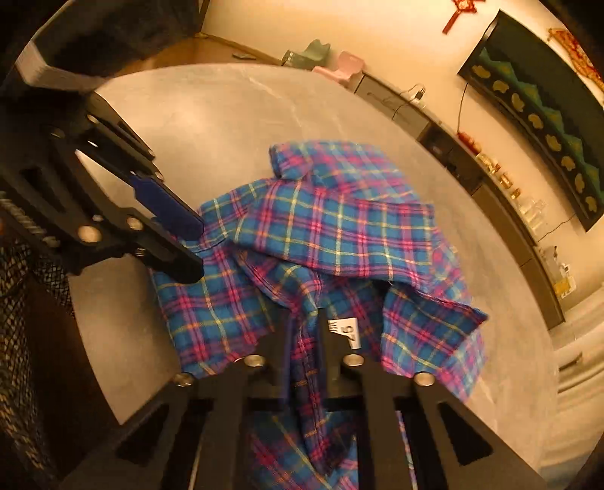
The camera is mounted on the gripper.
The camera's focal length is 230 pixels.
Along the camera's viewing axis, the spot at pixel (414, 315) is 0.130 metres out.
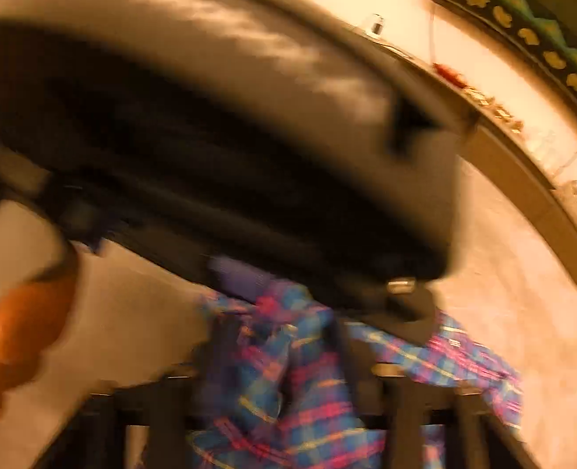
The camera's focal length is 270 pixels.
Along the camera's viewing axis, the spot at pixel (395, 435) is 0.050 metres out.
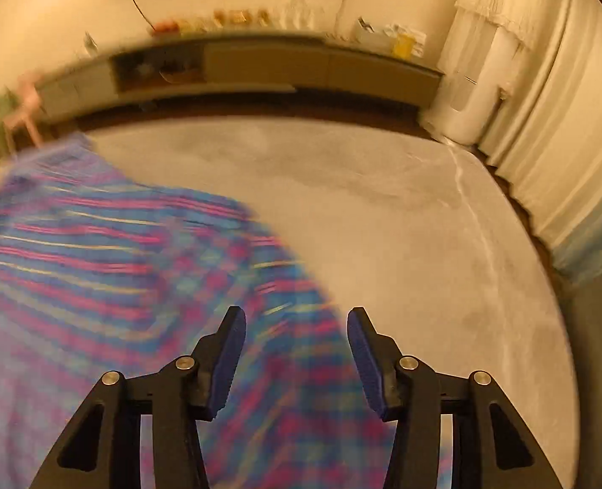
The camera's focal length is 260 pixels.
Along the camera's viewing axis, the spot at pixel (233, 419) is 0.105 metres out.
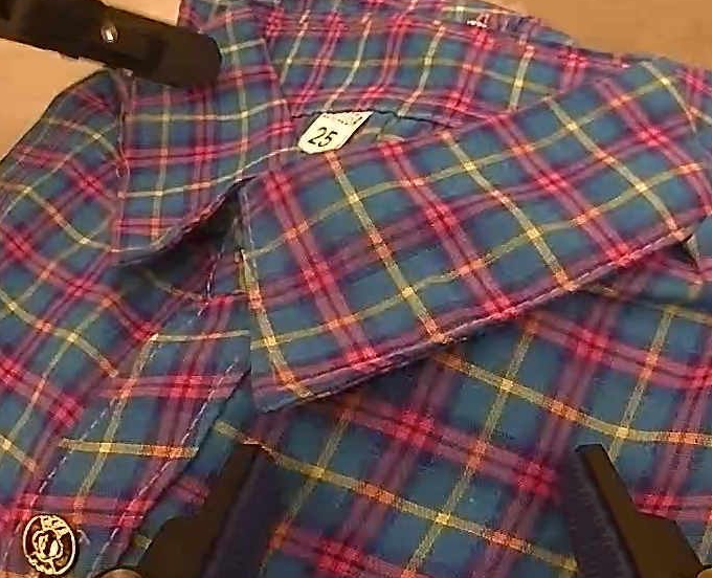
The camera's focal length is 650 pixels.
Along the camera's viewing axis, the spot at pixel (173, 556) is 0.086 metres out.
